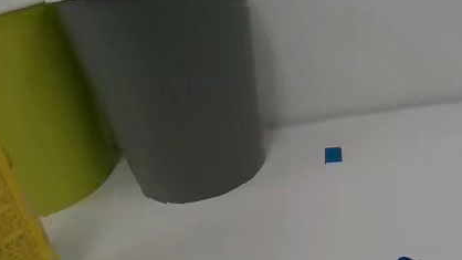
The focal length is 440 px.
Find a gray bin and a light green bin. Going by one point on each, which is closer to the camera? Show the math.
Gray bin: pixel (176, 83), depth ~ 40.1 cm
Light green bin: pixel (33, 110), depth ~ 46.2 cm
Depths: 40.1 < 46.2
Closer to the camera: gray bin
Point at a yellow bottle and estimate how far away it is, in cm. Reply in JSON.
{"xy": [3, 226], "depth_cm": 31.4}
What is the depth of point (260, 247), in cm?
37.4
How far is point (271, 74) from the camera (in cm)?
57.6
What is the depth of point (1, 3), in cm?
58.1
